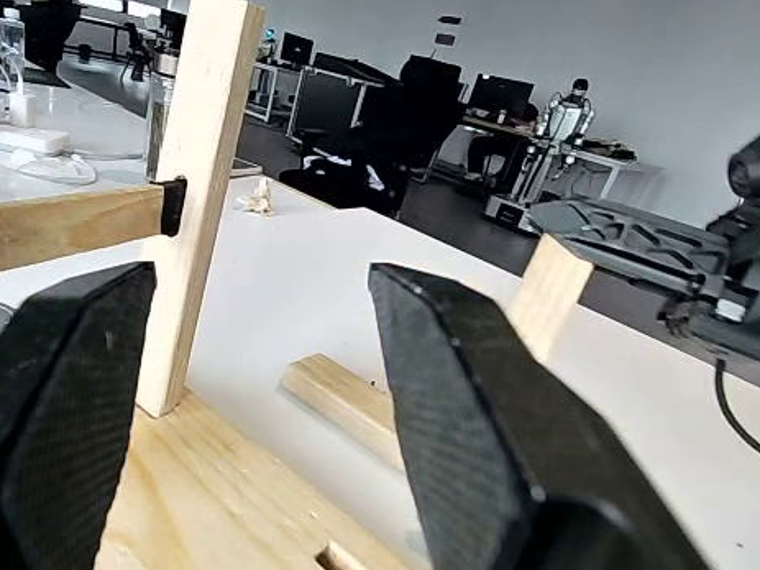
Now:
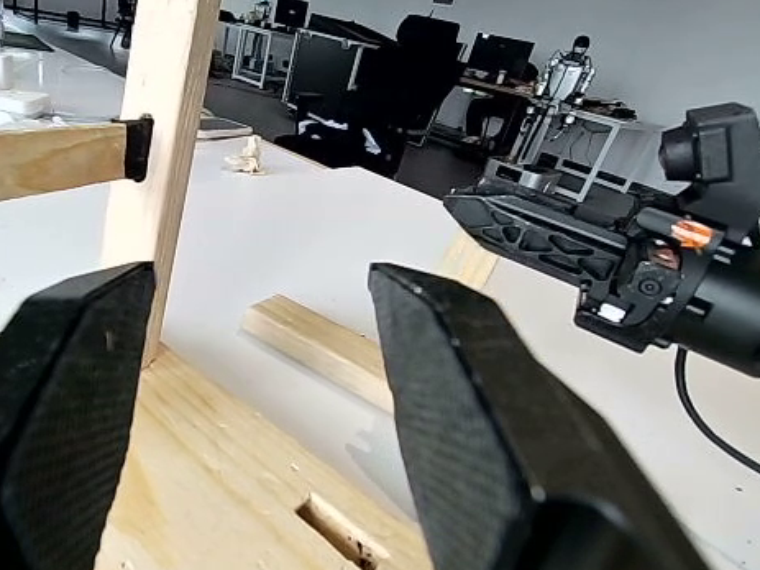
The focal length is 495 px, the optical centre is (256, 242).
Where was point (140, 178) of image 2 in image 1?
[173, 233]
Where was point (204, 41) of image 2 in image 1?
[236, 113]
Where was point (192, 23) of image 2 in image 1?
[226, 98]
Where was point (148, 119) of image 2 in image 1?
[182, 180]
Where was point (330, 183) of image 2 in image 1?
[337, 223]
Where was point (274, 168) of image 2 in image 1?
[284, 208]
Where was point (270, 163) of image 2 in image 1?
[279, 203]
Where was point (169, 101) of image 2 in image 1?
[203, 165]
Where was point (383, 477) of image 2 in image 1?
[395, 523]
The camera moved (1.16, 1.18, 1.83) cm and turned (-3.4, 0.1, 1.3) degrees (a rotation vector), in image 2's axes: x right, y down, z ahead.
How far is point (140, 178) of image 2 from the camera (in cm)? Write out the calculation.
Same point in image 1: (173, 233)
Lens distortion: small
Corrected for the turn = (173, 233) rotated by (3.4, -0.1, -1.3) degrees = (171, 205)
Disparity in x = 171 - 140 = 31 px
Pixels from centre = 171 - 256 = -85 px
Depth = (focal length · move right - pixels from centre · move ahead) / disparity = (495 · 1.16 - (-85) · 1.83) / 31 = (574.2 - (-155.55)) / 31 = 729.75 / 31 = 23.5 cm
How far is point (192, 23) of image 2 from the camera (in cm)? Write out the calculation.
Same point in image 1: (226, 98)
Lens distortion: small
Corrected for the turn = (226, 98) rotated by (3.4, -0.1, -1.3) degrees = (221, 66)
Disparity in y = 66 - 23 = 43 px
Pixels from centre = 66 - 242 = -176 px
Depth = (focal length · move down - pixels from centre · move ahead) / disparity = (495 · 1.18 - (-176) · 1.83) / 43 = (584.1 - (-322.08)) / 43 = 906.18 / 43 = 21.1 cm
